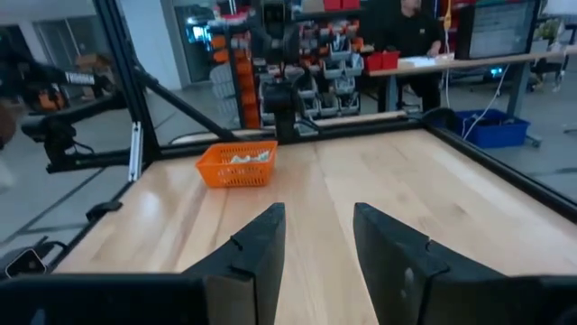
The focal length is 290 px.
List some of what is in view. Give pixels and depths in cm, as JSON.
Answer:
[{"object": "person", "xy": [410, 23], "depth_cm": 224.3}]

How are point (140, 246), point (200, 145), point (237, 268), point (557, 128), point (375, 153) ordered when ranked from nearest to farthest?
point (237, 268) → point (140, 246) → point (375, 153) → point (200, 145) → point (557, 128)

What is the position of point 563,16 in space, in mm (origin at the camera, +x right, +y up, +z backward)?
(2040, 1121, -2186)

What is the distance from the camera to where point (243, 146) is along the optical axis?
2.138 ft

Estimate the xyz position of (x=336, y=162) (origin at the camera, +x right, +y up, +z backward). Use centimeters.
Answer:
(10.0, 0.7, -64.1)

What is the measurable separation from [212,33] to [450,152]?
253.4 cm

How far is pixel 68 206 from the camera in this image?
237.3cm

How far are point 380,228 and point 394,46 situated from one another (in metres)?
2.56

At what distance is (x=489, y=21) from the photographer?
2.15 m

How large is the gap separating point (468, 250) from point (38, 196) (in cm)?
332.5

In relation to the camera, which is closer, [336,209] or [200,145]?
[336,209]

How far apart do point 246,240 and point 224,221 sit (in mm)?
419

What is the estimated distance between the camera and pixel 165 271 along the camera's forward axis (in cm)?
38.4

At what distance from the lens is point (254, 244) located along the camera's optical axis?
72mm

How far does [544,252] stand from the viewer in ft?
1.14

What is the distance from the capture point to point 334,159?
2.157 ft

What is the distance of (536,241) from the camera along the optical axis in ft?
1.20

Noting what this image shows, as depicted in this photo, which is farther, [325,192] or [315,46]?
[315,46]
